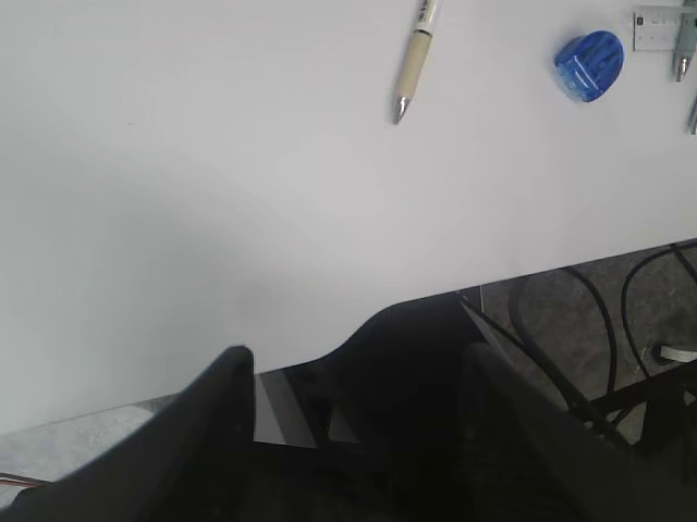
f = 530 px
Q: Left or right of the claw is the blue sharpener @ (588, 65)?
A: right
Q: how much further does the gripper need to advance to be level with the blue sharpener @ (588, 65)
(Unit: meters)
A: 0.258 meters
